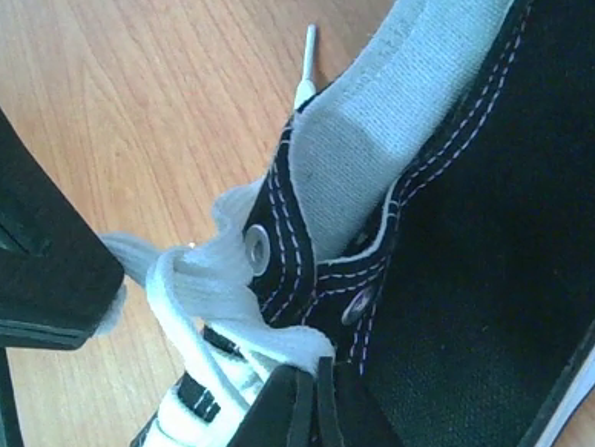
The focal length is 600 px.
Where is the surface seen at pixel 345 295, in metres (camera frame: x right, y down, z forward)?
(0.009, 0.014, 0.117)

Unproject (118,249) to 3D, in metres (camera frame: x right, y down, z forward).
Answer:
(-0.036, 0.005, 0.122)

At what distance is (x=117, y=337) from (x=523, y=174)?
189 mm

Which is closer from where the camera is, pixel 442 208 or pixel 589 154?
pixel 589 154

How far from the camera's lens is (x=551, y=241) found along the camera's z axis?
0.109 meters

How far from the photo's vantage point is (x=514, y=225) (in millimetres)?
112

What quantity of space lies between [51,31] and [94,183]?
9.7cm

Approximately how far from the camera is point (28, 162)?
116 millimetres

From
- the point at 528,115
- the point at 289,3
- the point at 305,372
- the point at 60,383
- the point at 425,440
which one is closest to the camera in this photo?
the point at 305,372

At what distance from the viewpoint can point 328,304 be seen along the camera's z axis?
0.385 ft

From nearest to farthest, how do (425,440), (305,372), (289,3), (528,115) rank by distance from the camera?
(305,372), (528,115), (425,440), (289,3)

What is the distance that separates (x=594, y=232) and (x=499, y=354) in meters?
0.030

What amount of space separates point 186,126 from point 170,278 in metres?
0.130

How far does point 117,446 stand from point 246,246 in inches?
6.49

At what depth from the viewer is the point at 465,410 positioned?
12.2 cm

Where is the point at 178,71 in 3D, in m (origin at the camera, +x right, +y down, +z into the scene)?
(-0.046, -0.059, 0.232)

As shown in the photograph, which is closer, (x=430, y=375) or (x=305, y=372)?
(x=305, y=372)

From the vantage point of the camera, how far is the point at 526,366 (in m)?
0.114

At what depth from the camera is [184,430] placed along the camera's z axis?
137 mm

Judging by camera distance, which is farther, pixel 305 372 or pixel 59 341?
pixel 59 341

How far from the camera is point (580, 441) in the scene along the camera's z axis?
0.131 m

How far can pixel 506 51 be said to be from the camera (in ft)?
0.344

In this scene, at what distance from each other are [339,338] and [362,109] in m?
0.046
